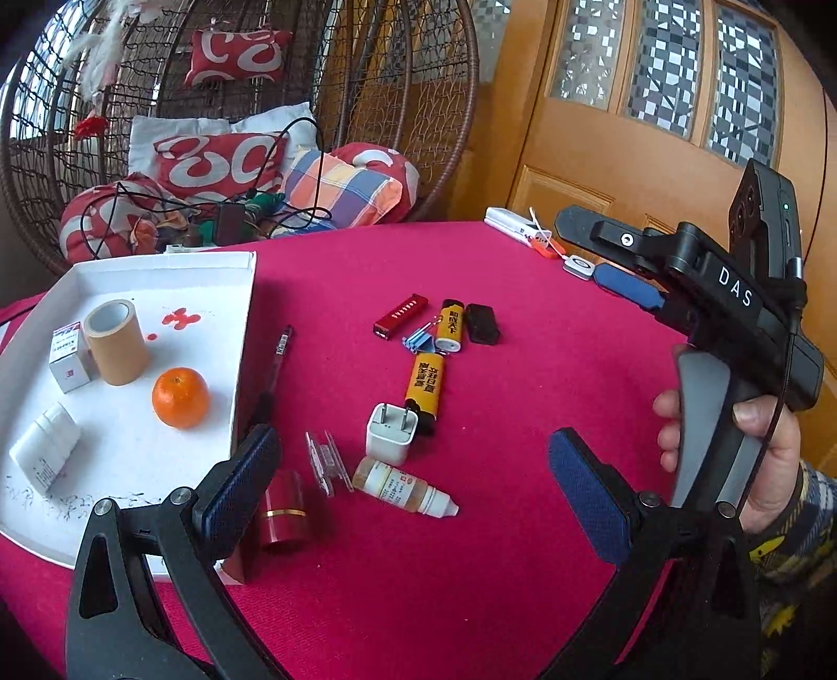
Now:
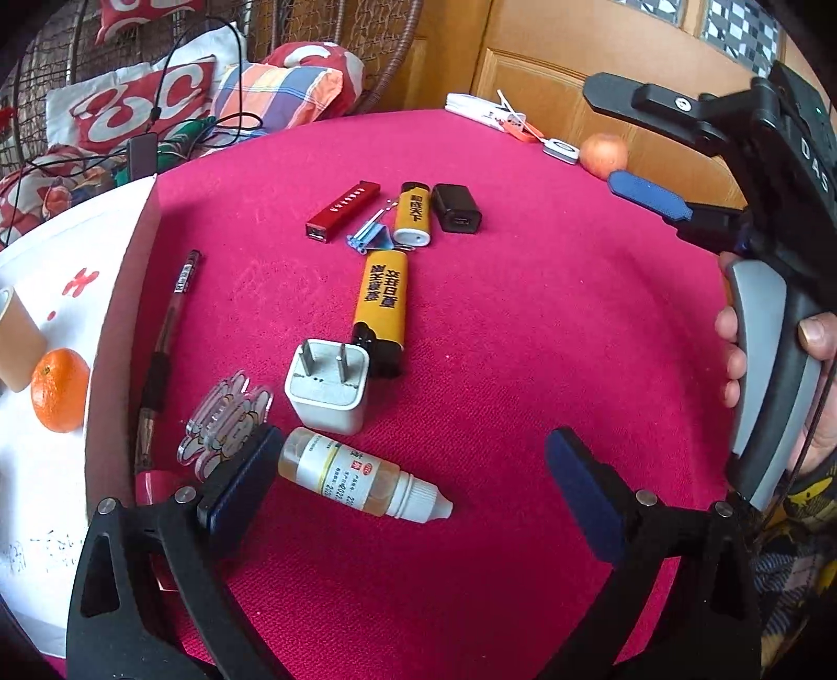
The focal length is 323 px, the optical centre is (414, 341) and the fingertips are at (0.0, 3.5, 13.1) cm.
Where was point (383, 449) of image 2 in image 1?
[419, 474]
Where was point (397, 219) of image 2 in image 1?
[439, 330]
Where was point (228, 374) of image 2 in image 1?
[319, 419]
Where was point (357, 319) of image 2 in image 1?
[407, 396]
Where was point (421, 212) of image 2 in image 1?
[456, 325]
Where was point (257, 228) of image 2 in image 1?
[335, 318]
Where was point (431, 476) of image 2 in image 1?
[447, 491]
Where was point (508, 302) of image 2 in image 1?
[513, 395]
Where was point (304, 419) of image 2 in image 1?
[371, 451]
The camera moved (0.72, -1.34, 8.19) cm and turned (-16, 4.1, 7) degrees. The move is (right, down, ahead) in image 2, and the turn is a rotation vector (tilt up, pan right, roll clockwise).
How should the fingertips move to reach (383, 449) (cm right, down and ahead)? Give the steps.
Match in image 1: (419, 474)
Lens distortion: too large to triangulate
Estimated depth: about 12.0 cm
Right of the camera: about -1.2 cm
Down from the camera: about 4.2 cm
Offset = (right, down, depth) - fingertips = (-1.2, 4.2, 12.0) - (0.0, 3.5, 13.1) = (-1.2, 0.7, -1.1) cm
Would the fingertips close on that exact spot? yes
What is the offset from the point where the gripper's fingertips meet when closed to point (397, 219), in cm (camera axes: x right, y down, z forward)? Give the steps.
Match in image 1: (439, 330)
Lens distortion: too large to triangulate
Estimated depth: about 20.4 cm
Right of the camera: about -1.1 cm
Down from the camera: about -8.2 cm
Offset = (right, down, depth) - fingertips = (-1.1, -8.2, 20.4) - (0.0, 3.5, 13.1) = (-1.1, -11.7, 7.3) cm
Would the fingertips close on that exact spot? no
